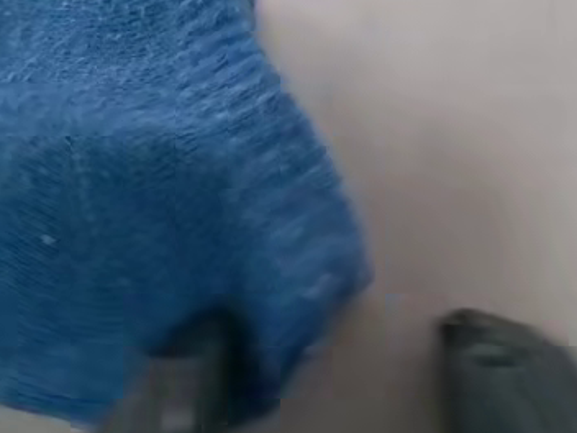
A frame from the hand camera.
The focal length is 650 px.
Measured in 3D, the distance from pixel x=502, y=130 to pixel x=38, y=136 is 8 centimetres.
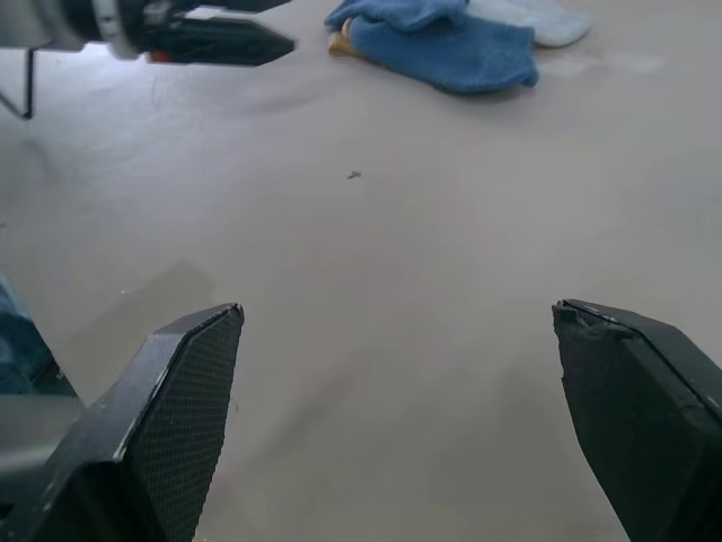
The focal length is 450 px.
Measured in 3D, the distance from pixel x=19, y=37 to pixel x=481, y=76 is 30 centimetres.
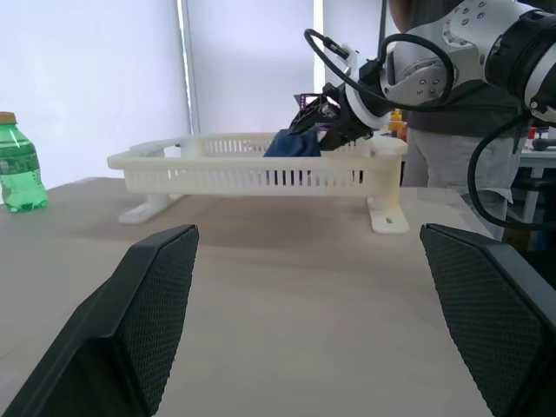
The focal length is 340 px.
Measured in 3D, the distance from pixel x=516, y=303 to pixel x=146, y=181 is 42 centimetres.
